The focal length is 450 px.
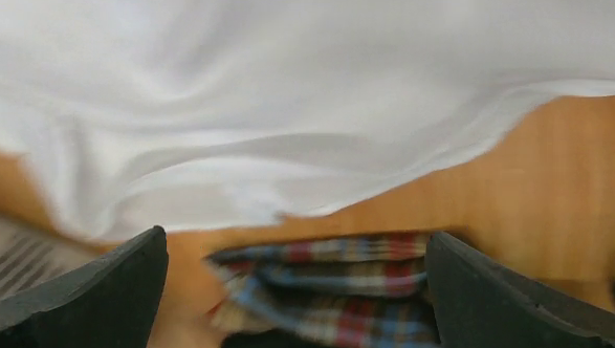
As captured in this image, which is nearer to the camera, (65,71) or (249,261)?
(65,71)

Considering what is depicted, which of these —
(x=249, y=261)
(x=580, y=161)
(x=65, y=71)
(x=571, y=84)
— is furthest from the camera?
(x=249, y=261)

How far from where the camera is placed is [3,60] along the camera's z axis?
266 millimetres

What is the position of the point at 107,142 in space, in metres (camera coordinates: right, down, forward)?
(-0.130, -0.021, 0.290)

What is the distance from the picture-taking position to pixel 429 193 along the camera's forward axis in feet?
0.834

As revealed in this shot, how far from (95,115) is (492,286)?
0.841 ft

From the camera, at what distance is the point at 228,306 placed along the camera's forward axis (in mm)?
349

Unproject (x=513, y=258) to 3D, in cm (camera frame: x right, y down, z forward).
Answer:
(12.4, 5.1, 27.1)

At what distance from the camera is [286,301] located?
298 mm

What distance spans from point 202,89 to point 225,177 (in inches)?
2.57

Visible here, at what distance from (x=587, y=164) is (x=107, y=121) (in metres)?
0.267

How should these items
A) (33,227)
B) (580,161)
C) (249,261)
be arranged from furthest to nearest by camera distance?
1. (33,227)
2. (249,261)
3. (580,161)

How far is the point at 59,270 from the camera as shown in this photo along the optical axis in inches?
14.37

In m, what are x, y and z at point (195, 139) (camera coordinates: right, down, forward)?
(-0.067, -0.020, 0.270)

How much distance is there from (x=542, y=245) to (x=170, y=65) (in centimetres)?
23.0

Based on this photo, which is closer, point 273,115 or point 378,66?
point 378,66

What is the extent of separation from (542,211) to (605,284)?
72 millimetres

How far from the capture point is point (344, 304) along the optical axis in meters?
0.288

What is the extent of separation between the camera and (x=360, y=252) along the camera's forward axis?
0.949 feet

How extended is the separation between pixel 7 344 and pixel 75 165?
0.261m

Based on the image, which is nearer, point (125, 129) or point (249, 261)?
point (125, 129)

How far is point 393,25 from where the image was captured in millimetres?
195

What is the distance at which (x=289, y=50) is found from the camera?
8.46 inches
